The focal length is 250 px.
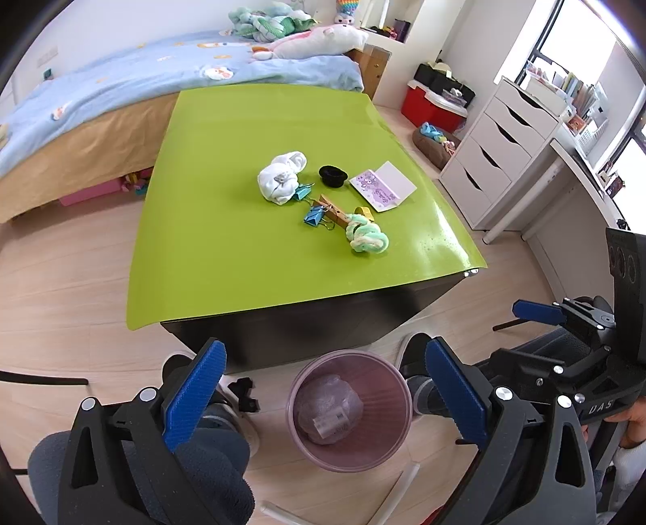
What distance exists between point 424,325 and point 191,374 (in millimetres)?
718

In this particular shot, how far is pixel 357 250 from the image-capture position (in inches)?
10.26

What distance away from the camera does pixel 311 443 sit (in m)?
0.425

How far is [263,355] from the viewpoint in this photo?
1.310 feet

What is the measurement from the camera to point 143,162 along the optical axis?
0.543 m

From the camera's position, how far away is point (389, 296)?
290mm

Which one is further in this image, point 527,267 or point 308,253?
point 527,267

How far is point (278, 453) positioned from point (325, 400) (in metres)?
0.168

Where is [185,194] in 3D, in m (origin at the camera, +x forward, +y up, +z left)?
(0.257, 0.097, 0.171)

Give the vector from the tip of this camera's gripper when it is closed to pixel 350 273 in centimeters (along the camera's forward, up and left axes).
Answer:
(12.4, 3.5, -2.6)

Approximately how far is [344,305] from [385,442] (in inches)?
11.26

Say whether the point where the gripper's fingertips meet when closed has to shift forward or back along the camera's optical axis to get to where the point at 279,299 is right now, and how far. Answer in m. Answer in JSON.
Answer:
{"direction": "forward", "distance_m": 0.092}

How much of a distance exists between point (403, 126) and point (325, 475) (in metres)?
1.867

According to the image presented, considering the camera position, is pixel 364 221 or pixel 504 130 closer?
pixel 364 221

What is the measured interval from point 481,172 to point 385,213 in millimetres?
923

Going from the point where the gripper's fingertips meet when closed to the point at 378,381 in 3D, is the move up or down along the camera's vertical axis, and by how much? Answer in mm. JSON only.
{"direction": "down", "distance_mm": 173}

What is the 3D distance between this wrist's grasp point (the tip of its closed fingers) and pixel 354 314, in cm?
18.8

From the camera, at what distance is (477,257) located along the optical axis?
1.087 feet

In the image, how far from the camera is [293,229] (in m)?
0.265

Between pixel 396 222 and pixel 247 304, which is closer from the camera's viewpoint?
pixel 247 304

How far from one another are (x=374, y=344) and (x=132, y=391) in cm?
64.3

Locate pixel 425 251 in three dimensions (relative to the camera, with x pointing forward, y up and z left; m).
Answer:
(0.299, 0.028, -0.126)

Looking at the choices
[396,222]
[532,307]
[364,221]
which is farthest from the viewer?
[396,222]

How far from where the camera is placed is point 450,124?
1401mm

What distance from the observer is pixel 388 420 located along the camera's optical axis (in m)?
0.401

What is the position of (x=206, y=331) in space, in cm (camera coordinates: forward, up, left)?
(23.0, -5.9, 12.3)

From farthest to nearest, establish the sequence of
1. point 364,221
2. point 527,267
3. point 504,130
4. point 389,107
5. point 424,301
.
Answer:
point 389,107 → point 527,267 → point 504,130 → point 424,301 → point 364,221
